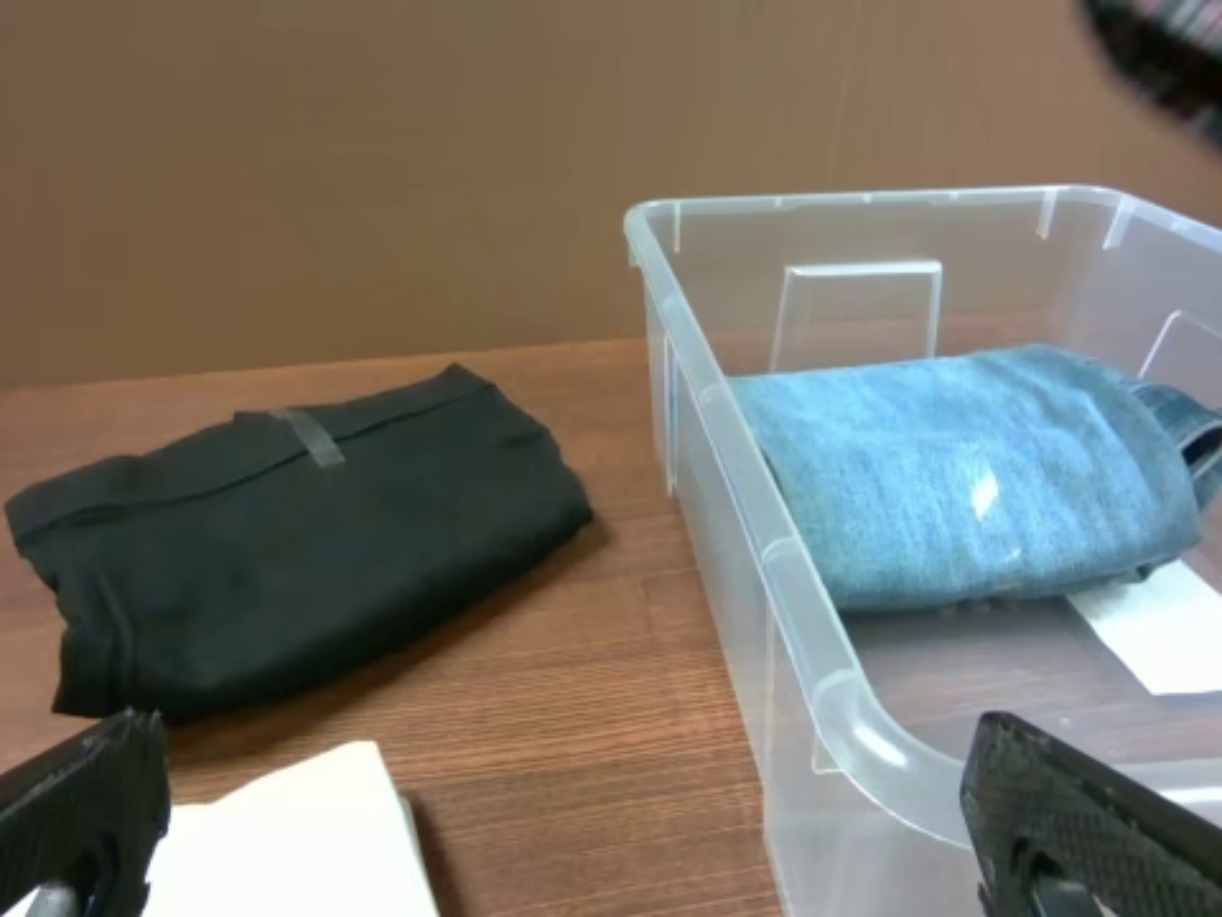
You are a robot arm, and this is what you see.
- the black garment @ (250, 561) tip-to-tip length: 22.1 centimeters.
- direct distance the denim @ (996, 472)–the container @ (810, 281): 16.7 centimeters.
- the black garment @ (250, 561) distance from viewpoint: 34.4 centimeters.
